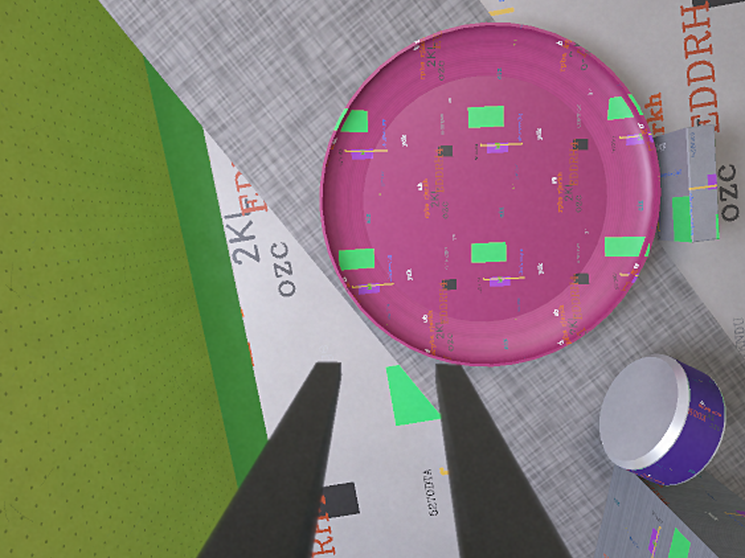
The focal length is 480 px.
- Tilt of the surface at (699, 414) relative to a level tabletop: 25°
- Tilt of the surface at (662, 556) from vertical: 0°
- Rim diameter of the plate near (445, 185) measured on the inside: 24.3cm
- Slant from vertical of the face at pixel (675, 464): 65°
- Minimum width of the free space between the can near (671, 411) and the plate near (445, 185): 4.0cm
